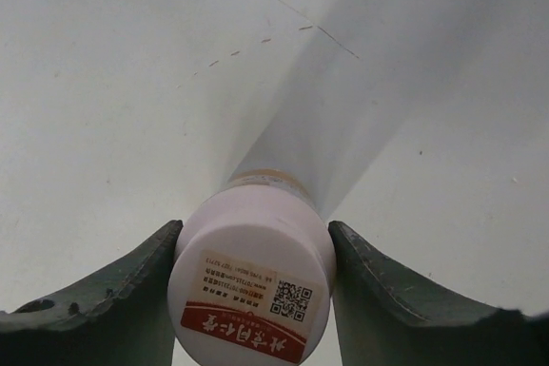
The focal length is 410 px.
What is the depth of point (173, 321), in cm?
10.0
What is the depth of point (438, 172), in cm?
19.2
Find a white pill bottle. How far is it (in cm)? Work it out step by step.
Pixel: (251, 309)
Edges: (173, 273), (329, 300)
Apparent size = sqrt((329 - 173)^2 + (300 - 273)^2) = 158 px
Physical size: about 3.8 cm
Depth = focal length * physical size / apparent size = 410 * 3.8 / 158 = 9.9 cm
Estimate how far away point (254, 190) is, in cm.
11.8
